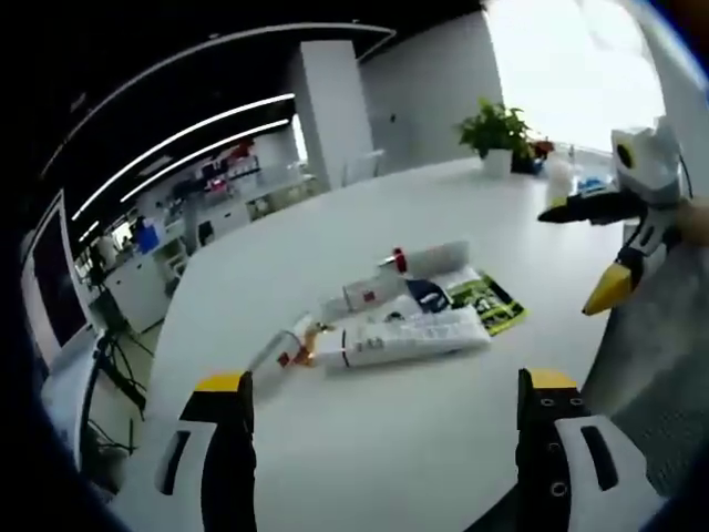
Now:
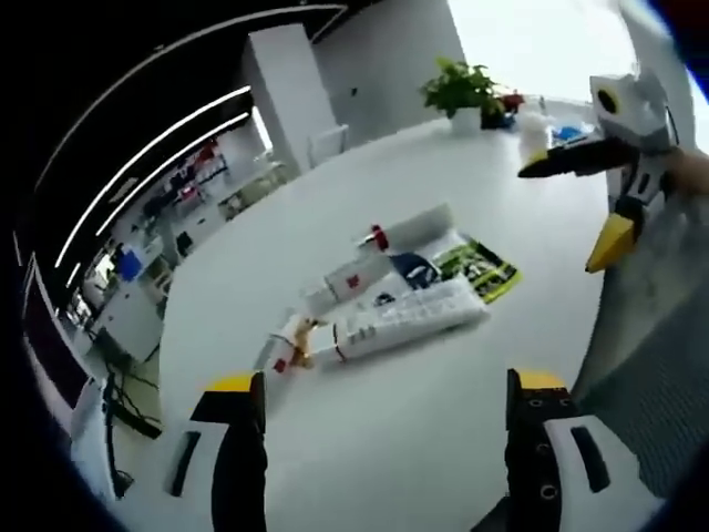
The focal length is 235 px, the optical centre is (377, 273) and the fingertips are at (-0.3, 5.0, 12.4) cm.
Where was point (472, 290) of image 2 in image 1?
[479, 322]
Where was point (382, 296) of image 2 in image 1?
[394, 314]
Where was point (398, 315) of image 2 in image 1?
[406, 333]
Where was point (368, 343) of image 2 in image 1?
[374, 353]
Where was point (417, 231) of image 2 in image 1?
[435, 261]
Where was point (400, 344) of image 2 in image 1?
[405, 359]
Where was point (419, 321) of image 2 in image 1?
[426, 341]
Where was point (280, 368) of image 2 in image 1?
[284, 362]
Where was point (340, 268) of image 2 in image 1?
[358, 282]
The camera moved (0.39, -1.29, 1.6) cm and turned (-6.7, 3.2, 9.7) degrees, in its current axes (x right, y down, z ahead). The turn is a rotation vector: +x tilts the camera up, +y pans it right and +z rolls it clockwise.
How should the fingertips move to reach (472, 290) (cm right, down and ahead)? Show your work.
Match in image 1: (479, 322)
Lens distortion: too large to triangulate
Estimated depth ≈ 24.1 cm
Right of the camera ≈ 10.3 cm
Down from the camera ≈ 1.9 cm
Offset = (right, down, depth) - fingertips = (10.3, 1.9, 24.1) - (-0.3, 5.0, 12.4) = (10.6, -3.1, 11.7) cm
Between the fingers? no
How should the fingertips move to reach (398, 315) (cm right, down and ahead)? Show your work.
Match in image 1: (406, 333)
Lens distortion: small
Corrected for the turn = (406, 333) rotated by (6.7, -3.2, -9.7) degrees = (399, 300)
Parallax in y = 300 - 315 = -15 px
Pixels from centre = 300 - 273 = 27 px
Depth = (focal length · move down - pixels from centre · move ahead) / parallax = (235 · (-1.29) - 27 · 1.6) / (-15) = (-303.15 - 43.2) / (-15) = -346.35 / (-15) = 23.1 cm
Right of the camera = (x - centre x) · depth / focal length = (398 - 377) · 23.1 / 235 = 2.1 cm
Down from the camera = (y - centre y) · depth / focal length = (315 - 273) · 23.1 / 235 = 4.1 cm
Offset = (right, down, depth) - fingertips = (2.1, 4.1, 23.1) - (-0.3, 5.0, 12.4) = (2.4, -0.9, 10.7) cm
Between the fingers? no
